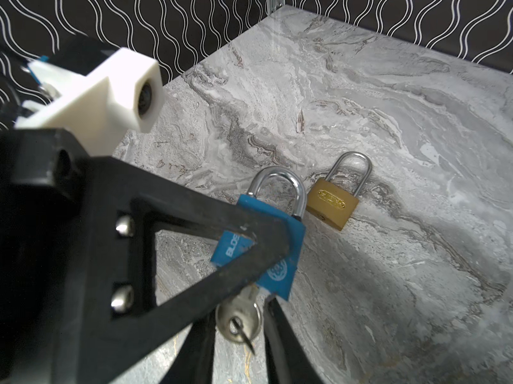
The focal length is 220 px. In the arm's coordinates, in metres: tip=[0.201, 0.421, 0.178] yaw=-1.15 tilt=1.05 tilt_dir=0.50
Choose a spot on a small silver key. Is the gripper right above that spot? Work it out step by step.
Small silver key: pixel (237, 312)
Spot straight below the gripper: (238, 309)
Error right in the picture ≈ 0.001 m
Error up in the picture ≈ -0.002 m
Picture right, in the arm's axes = (cos(yaw), sin(yaw)) = (cos(-1.15), sin(-1.15)) = (0.408, -0.913)
Picture up, in the arm's axes = (-sin(yaw), cos(yaw)) = (0.913, 0.408)
Move = error right × picture right + error up × picture up = 0.001 × (0.408, -0.913) + (-0.002) × (0.913, 0.408) = (-0.001, -0.002) m
Goal = tip + move = (0.201, 0.421) + (-0.001, -0.002) = (0.200, 0.419) m
Distance to move = √((-0.001)² + (-0.002)²) = 0.002 m
Lined up (within 0.02 m)? 0.002 < 0.02, so yes
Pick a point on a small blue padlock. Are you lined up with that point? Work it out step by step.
Small blue padlock: pixel (275, 280)
Spot straight below the gripper: (238, 309)
Error right in the picture ≈ 0.017 m
Error up in the picture ≈ 0.009 m
Picture right, in the arm's axes = (cos(yaw), sin(yaw)) = (cos(-1.15), sin(-1.15)) = (0.408, -0.913)
Picture up, in the arm's axes = (-sin(yaw), cos(yaw)) = (0.913, 0.408)
Move = error right × picture right + error up × picture up = 0.017 × (0.408, -0.913) + 0.009 × (0.913, 0.408) = (0.015, -0.012) m
Goal = tip + move = (0.201, 0.421) + (0.015, -0.012) = (0.216, 0.409) m
Distance to move = √(0.015² + (-0.012)²) = 0.019 m
Lined up (within 0.02 m)? 0.019 < 0.02, so yes
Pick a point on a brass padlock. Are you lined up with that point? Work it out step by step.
Brass padlock: pixel (331, 204)
Spot straight below the gripper: (238, 309)
Error right in the picture ≈ 0.100 m
Error up in the picture ≈ 0.120 m
Picture right, in the arm's axes = (cos(yaw), sin(yaw)) = (cos(-1.15), sin(-1.15)) = (0.408, -0.913)
Picture up, in the arm's axes = (-sin(yaw), cos(yaw)) = (0.913, 0.408)
Move = error right × picture right + error up × picture up = 0.100 × (0.408, -0.913) + 0.120 × (0.913, 0.408) = (0.150, -0.042) m
Goal = tip + move = (0.201, 0.421) + (0.150, -0.042) = (0.351, 0.379) m
Distance to move = √(0.150² + (-0.042)²) = 0.156 m
Lined up (within 0.02 m)? 0.156 ≥ 0.02, so no
